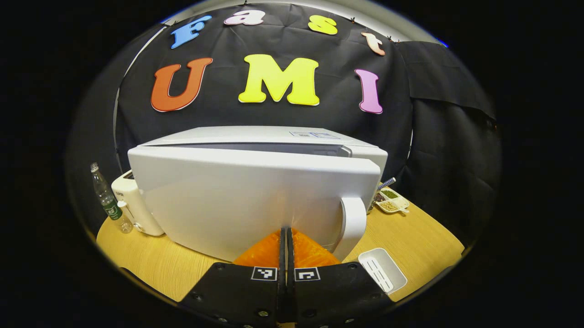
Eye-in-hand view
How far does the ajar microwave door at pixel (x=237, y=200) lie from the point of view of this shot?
It's 13 cm away.
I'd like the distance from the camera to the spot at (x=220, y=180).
Roughly 12 cm from the viewpoint.
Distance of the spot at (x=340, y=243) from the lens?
I'd say 12 cm.
